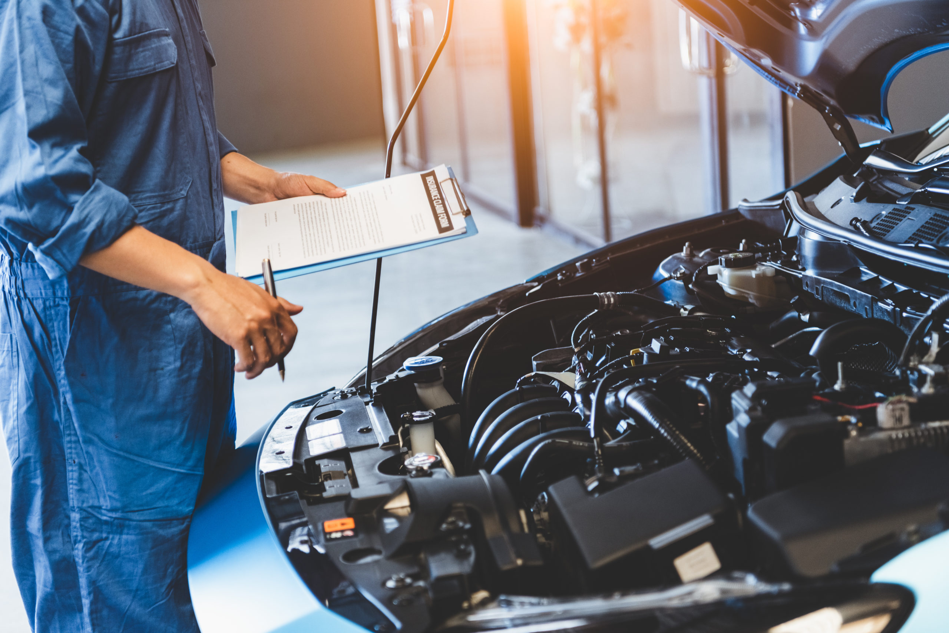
how far away is the white paper form at pixel (347, 222) from the clipboard at pixel (371, 254)
Tell me briefly.
Answer: approx 10 centimeters
From the camera's point of view, how much farther is the clipboard at pixel (371, 254) than the point at (915, 438)? Answer in a sentence.
Answer: The gap is 20 centimeters.
What's the length of the vector from the point at (121, 162) to the point at (1, 117)? Tell me briefly.
Answer: Just about 15 centimeters.
For this image, determine the depth of the white paper form. Tell me briefly.
Answer: 156 centimeters, roughly.
How far is the point at (112, 99) from me, looking through this camera? Answer in a sentence.
Answer: The depth is 146 centimeters.
What depth does the camera see the point at (121, 162) at? Tell me briefly.
Answer: Estimated at 146 centimeters.
Would you say the point at (1, 117) sits under 300 centimeters away from the camera? (yes/no)
Answer: Yes.
